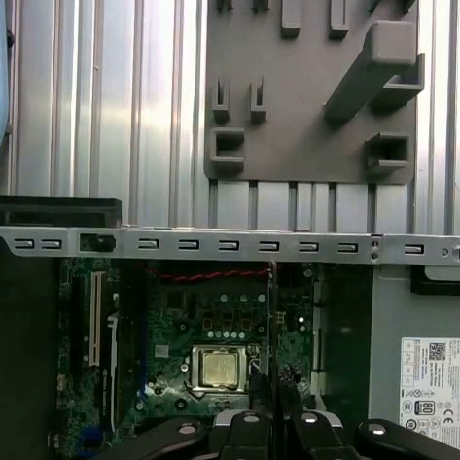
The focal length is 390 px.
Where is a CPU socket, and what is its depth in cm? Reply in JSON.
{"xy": [217, 365], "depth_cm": 36.4}
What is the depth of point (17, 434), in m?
0.288
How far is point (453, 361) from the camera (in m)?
0.230
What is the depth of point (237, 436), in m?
0.101
